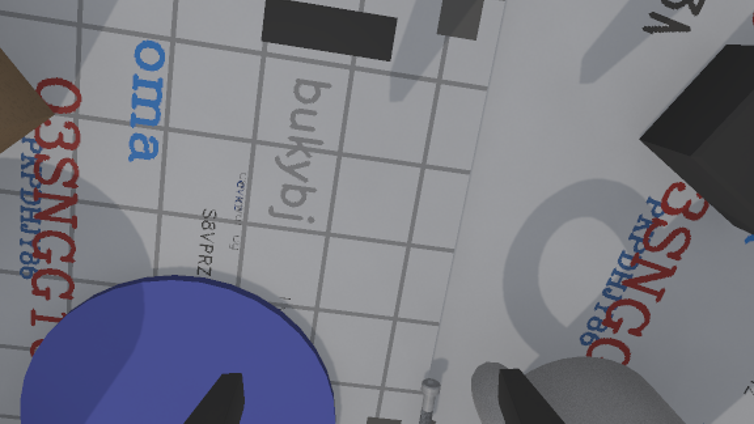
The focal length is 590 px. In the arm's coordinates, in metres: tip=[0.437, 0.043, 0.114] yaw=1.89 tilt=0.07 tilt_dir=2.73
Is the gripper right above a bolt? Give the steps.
Bolt: pixel (428, 399)
Going straight down, the gripper lands at: (356, 252)
Error right in the image: about 0.022 m
Error up in the image: about -0.051 m
Image right, in the arm's axes = (cos(yaw), sin(yaw)) = (cos(1.89), sin(1.89)) = (-0.314, 0.949)
Image up, in the arm's axes = (-sin(yaw), cos(yaw)) = (-0.949, -0.314)
Move = error right * image right + error up * image up = 0.022 * (-0.314, 0.949) + (-0.051) * (-0.949, -0.314) = (0.041, 0.037) m
Target = tip + move = (0.437, 0.043) + (0.041, 0.037) = (0.478, 0.080) m
Length of the move = sqrt(0.041^2 + 0.037^2) = 0.055 m
Lined up (within 0.02 m)? 0.055 >= 0.02, so no
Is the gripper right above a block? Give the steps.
Block: pixel (729, 138)
Going straight down, the gripper lands at: (356, 252)
Error right in the image: about 0.096 m
Error up in the image: about 0.038 m
Image right, in the arm's axes = (cos(yaw), sin(yaw)) = (cos(1.89), sin(1.89)) = (-0.314, 0.949)
Image up, in the arm's axes = (-sin(yaw), cos(yaw)) = (-0.949, -0.314)
Move = error right * image right + error up * image up = 0.096 * (-0.314, 0.949) + 0.038 * (-0.949, -0.314) = (-0.066, 0.079) m
Target = tip + move = (0.437, 0.043) + (-0.066, 0.079) = (0.371, 0.122) m
Length of the move = sqrt((-0.066)^2 + 0.079^2) = 0.103 m
Lined up (within 0.02 m)? 0.103 >= 0.02, so no
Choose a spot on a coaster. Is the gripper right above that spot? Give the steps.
Coaster: pixel (174, 357)
Going straight down, the gripper lands at: (356, 252)
Error right in the image: about -0.058 m
Error up in the image: about -0.032 m
Image right, in the arm's axes = (cos(yaw), sin(yaw)) = (cos(1.89), sin(1.89)) = (-0.314, 0.949)
Image up, in the arm's axes = (-sin(yaw), cos(yaw)) = (-0.949, -0.314)
Move = error right * image right + error up * image up = -0.058 * (-0.314, 0.949) + (-0.032) * (-0.949, -0.314) = (0.049, -0.045) m
Target = tip + move = (0.437, 0.043) + (0.049, -0.045) = (0.486, -0.002) m
Length of the move = sqrt(0.049^2 + (-0.045)^2) = 0.067 m
Lined up (within 0.02 m)? 0.067 >= 0.02, so no
